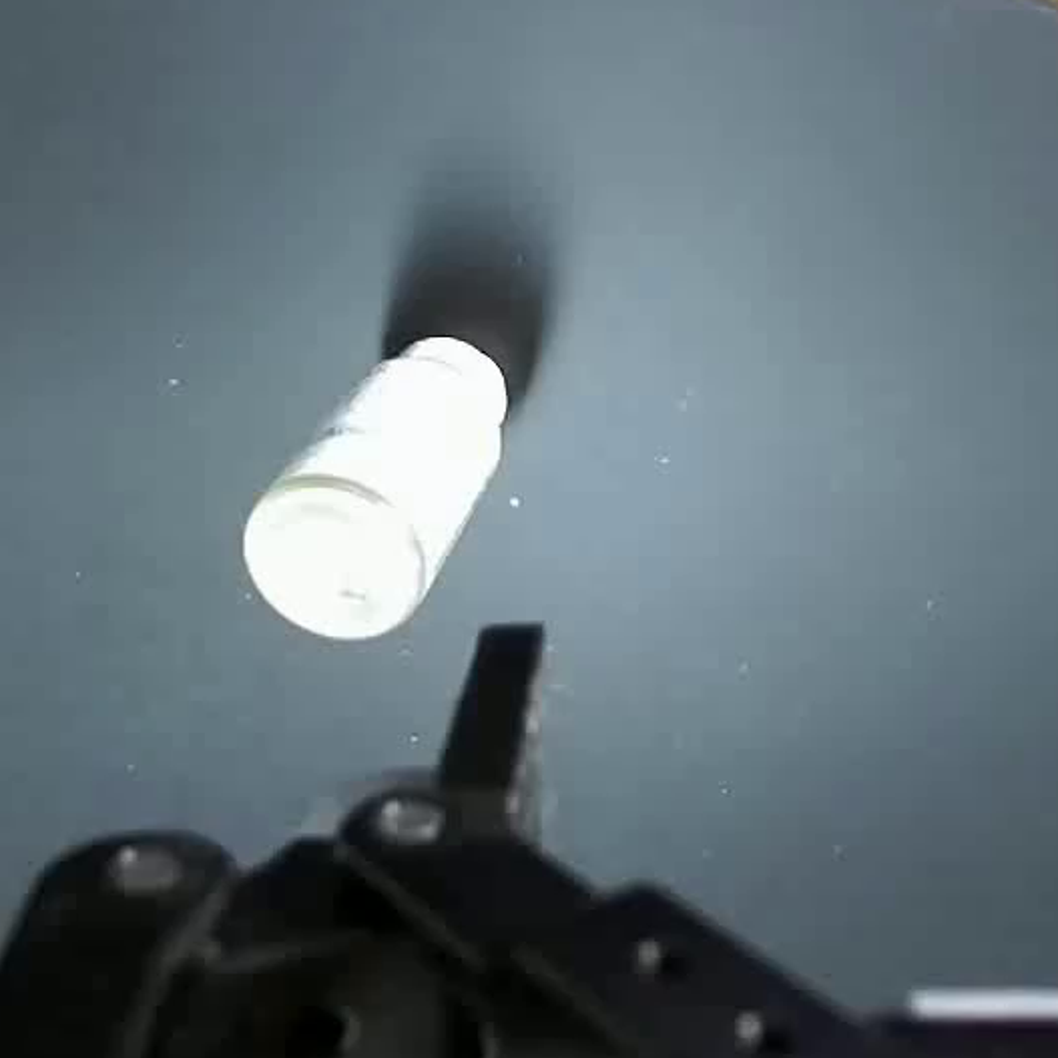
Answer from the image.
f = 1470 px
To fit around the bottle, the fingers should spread 47 mm.
